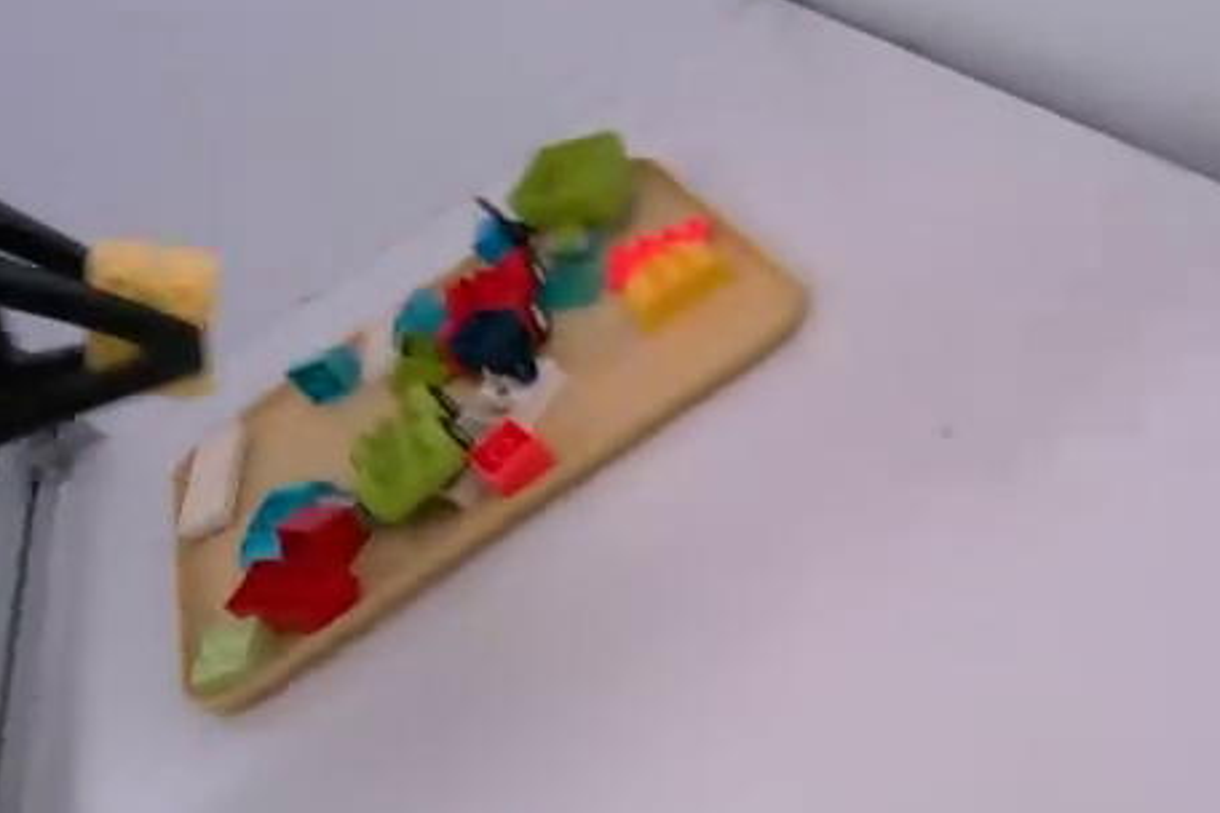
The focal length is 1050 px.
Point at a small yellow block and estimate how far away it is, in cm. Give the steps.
Pixel: (686, 271)
Endpoints: (633, 308), (715, 249)
Size in the image = √((715 − 633)² + (308 − 249)²) = 101 px
Real size ≈ 5.6 cm
Depth = focal length × real size / size in the image = 1050 × 5.6 / 101 = 58.2 cm
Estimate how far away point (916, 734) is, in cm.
36.6
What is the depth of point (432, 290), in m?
0.695
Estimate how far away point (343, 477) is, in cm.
61.5
